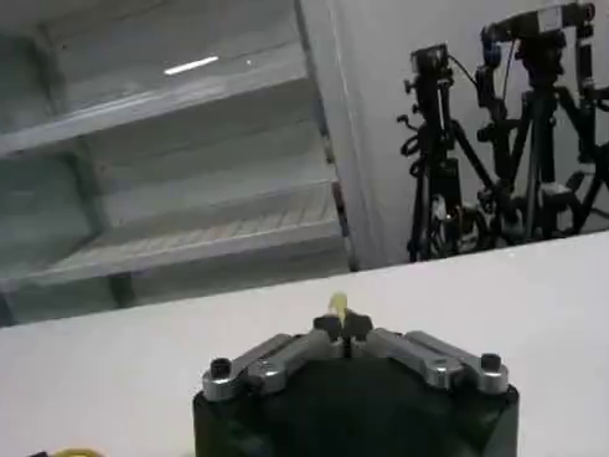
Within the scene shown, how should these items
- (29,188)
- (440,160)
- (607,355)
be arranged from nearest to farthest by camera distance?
(607,355) → (440,160) → (29,188)

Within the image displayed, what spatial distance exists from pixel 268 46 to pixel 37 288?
99.4 centimetres

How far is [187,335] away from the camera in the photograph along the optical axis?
1.626 feet

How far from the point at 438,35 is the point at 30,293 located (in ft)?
4.83

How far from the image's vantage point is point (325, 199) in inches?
46.25

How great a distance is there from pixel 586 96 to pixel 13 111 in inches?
64.02

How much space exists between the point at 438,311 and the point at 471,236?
61.8 centimetres

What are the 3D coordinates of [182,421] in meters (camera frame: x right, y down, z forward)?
(-0.103, 0.164, 0.352)

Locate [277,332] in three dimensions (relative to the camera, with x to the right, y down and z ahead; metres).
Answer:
(-0.029, 0.114, 0.452)

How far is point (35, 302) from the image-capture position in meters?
1.21

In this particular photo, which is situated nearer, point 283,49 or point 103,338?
point 103,338

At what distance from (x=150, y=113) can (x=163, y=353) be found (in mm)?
691

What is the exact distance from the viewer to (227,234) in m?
1.11

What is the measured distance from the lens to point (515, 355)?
31.9 cm

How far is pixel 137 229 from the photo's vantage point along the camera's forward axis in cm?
140.5

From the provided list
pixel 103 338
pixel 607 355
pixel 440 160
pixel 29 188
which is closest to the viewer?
pixel 607 355

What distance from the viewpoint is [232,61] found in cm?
132.2

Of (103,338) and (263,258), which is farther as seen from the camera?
(263,258)

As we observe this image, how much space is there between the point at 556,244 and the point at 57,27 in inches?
61.38

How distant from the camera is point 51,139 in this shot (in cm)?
104.7

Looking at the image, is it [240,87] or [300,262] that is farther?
[300,262]

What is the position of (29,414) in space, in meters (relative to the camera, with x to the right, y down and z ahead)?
(-0.276, 0.187, 0.426)

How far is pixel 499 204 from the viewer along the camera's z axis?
3.264 feet
